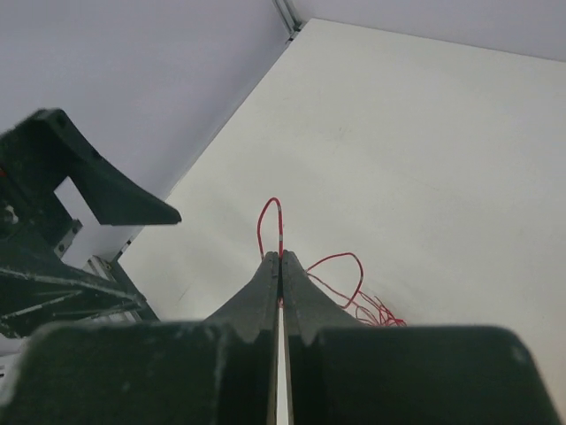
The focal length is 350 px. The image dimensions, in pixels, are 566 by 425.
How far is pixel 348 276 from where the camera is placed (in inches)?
19.91

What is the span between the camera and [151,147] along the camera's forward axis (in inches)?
29.84

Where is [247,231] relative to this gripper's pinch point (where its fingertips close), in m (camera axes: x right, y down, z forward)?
(-0.065, 0.008, 0.472)

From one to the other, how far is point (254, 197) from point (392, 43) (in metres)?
0.392

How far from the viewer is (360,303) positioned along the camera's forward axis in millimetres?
484

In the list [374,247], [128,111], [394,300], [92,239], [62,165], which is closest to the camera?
[62,165]

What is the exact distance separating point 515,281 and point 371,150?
0.283 meters

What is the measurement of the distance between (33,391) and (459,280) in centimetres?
48.4

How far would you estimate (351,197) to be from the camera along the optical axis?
1.827 ft

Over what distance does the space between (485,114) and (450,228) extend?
0.191 m

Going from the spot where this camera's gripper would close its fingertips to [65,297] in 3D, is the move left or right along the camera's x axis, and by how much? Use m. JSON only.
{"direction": "left", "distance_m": 0.134}

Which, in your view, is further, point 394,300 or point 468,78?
point 468,78

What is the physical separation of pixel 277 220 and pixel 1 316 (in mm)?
431

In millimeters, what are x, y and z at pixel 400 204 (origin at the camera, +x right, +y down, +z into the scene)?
(174, -18, 516)

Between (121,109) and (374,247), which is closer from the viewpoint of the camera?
(374,247)

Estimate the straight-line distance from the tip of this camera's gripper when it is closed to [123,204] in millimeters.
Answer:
186

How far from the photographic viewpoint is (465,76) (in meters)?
0.555

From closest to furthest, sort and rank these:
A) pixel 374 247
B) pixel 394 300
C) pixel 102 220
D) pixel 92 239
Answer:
pixel 102 220 → pixel 394 300 → pixel 374 247 → pixel 92 239

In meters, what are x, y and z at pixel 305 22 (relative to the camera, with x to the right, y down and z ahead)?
(0.051, -0.459, 0.808)

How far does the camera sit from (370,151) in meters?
0.576

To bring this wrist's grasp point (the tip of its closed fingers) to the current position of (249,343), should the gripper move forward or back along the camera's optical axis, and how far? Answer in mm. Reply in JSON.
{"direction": "back", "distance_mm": 108}

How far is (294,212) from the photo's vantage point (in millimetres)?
593

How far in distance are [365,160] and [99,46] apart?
0.504 meters

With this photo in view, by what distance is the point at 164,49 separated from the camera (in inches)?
26.62

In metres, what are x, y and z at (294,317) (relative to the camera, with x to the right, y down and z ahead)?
(0.002, 0.023, 0.080)

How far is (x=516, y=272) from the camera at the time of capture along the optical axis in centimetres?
41.7

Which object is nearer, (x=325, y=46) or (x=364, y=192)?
(x=364, y=192)
